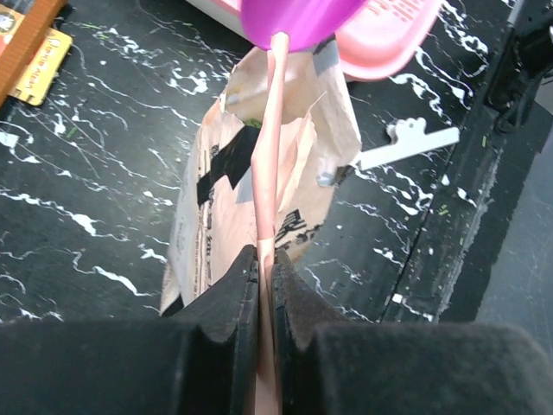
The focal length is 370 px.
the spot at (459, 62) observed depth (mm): 508
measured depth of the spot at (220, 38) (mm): 425
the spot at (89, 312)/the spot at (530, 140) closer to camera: spot at (89, 312)
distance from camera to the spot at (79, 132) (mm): 379
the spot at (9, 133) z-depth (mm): 363
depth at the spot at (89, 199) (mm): 377
